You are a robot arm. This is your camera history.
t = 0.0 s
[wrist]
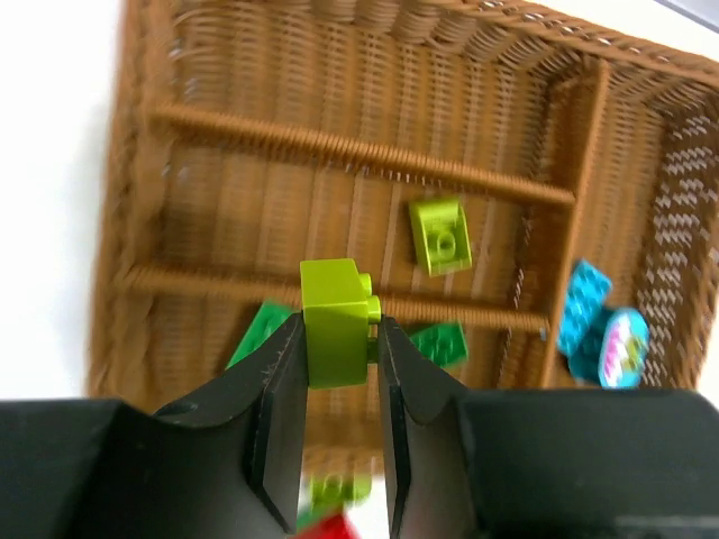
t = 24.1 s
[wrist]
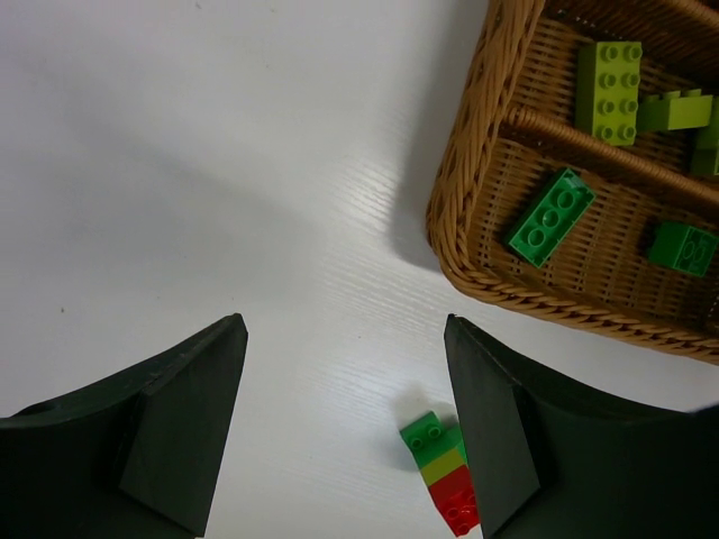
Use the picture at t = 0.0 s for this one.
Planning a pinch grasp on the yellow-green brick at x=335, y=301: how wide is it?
About 2 cm
